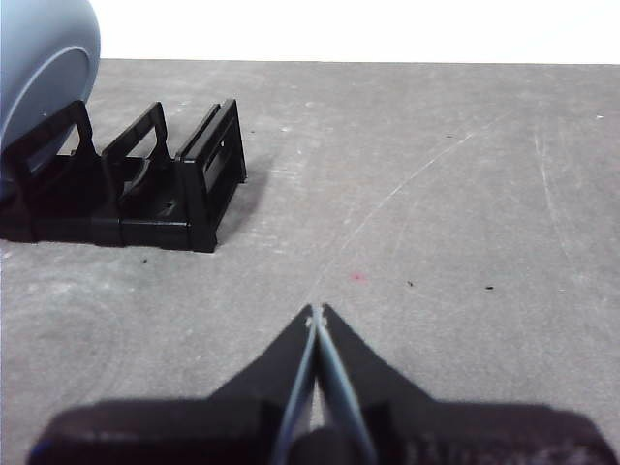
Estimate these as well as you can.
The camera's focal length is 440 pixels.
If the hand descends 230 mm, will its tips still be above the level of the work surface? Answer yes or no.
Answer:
no
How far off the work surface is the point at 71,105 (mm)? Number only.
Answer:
76
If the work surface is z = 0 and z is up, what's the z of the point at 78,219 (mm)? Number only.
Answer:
20
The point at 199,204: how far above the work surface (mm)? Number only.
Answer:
42
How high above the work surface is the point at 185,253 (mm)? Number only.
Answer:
0
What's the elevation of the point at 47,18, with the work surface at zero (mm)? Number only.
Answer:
155
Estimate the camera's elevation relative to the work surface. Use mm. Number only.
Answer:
211
